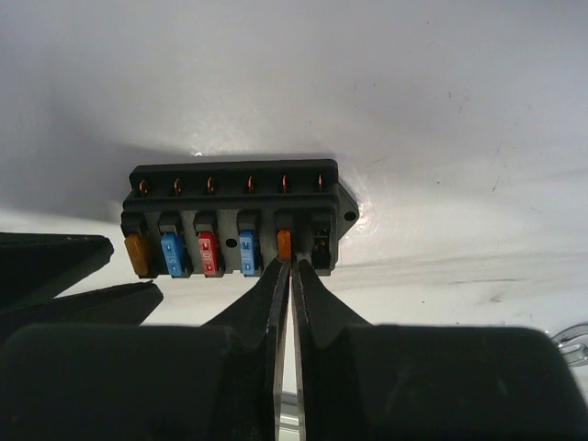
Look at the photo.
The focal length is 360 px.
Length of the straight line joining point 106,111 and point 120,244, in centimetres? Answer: About 7.2 cm
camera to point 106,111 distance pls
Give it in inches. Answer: About 5.9 in
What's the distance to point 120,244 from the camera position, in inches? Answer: About 7.5 in
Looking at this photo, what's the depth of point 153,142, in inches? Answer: About 6.2 in
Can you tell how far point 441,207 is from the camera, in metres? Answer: About 0.170 m
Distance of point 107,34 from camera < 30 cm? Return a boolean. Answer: True
